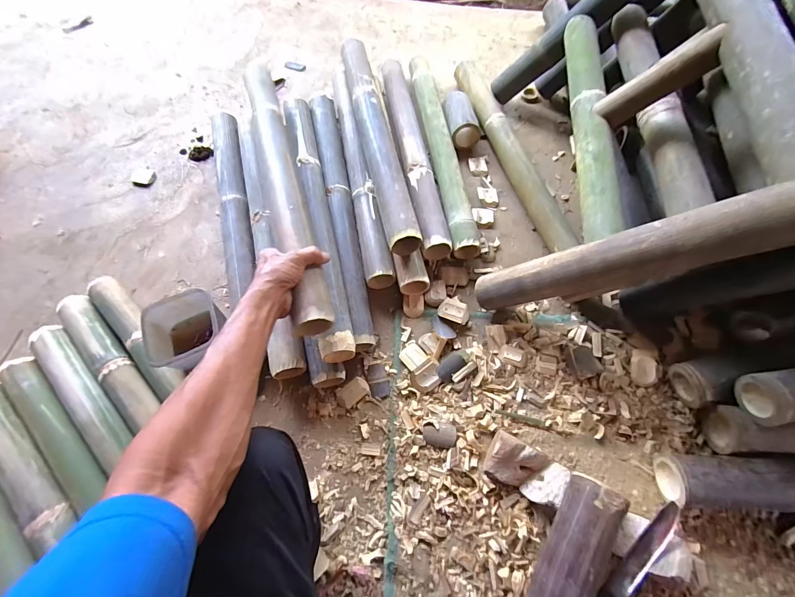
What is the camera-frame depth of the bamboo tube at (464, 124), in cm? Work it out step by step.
Edges: (452, 91), (471, 149)
Real size parallel to the image plane: about 15.8 cm
Size in pixels = sqrt((471 - 452)^2 + (149 - 91)^2) = 61 px
Focal length: about 350 px
Depth = focal length * real size / size in pixels = 350 * 15.8 / 61 = 90.7 cm
